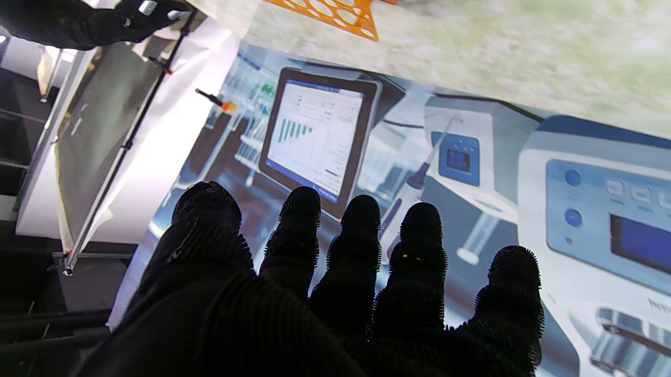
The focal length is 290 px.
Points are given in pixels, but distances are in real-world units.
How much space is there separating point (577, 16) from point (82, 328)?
3771mm

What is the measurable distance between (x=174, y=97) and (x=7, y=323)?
2.651 m

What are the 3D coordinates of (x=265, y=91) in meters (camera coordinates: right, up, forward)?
(-0.236, 0.340, 1.009)

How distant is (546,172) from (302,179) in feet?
1.824

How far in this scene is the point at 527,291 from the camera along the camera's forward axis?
4.47 inches

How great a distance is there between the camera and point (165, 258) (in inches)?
2.76

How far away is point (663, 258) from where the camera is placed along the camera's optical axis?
40.7cm

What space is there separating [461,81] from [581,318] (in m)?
0.403

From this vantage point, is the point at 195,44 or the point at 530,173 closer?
the point at 530,173

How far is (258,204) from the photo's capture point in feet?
2.848

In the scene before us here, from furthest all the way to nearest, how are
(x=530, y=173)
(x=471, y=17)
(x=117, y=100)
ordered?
(x=117, y=100)
(x=530, y=173)
(x=471, y=17)

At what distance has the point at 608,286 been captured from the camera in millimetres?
425

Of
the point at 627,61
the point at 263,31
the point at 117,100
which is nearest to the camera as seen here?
the point at 627,61

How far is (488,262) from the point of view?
512 mm

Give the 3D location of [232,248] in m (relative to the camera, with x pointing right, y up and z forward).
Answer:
(-0.026, -0.016, 0.074)

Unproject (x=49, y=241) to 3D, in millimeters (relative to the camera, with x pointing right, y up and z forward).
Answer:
(-3202, -613, 3190)

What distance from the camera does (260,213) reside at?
0.854 meters

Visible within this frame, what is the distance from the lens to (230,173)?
0.982 m

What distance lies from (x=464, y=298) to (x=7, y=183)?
518.2 centimetres

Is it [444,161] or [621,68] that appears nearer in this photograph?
[621,68]

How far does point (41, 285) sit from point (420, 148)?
14.439 ft

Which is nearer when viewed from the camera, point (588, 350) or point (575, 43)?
point (575, 43)

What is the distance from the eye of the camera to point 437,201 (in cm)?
59.6
